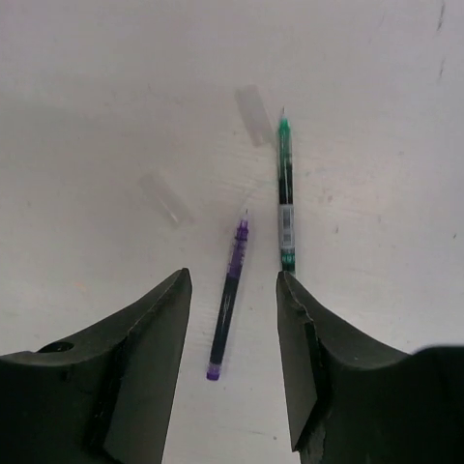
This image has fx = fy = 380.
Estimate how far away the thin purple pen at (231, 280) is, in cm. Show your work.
Real size: about 12.3 cm
Opposite edges: (211, 380), (246, 211)
Size in pixels = sqrt((246 - 211)^2 + (380 - 211)^2) = 173 px
Depth = focal length * real size / size in pixels = 380 * 12.3 / 173 = 27.0 cm
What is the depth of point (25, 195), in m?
0.27
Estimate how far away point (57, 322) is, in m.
0.28
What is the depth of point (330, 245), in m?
0.27
